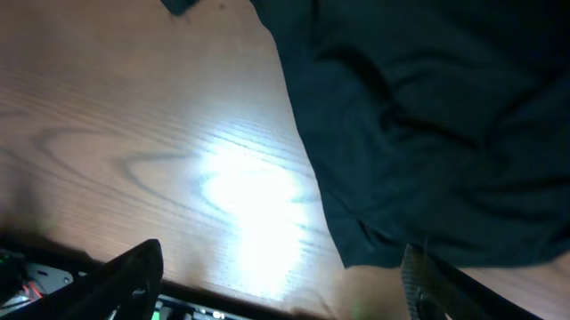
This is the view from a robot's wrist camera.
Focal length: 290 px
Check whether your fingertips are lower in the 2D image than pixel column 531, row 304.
No.
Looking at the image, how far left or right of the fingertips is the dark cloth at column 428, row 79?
14.3 centimetres right.
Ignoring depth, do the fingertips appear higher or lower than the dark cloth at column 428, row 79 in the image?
Lower.
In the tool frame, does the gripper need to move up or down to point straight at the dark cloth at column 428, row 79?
Up.
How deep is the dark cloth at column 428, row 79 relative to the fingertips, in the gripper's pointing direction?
21.9 centimetres.
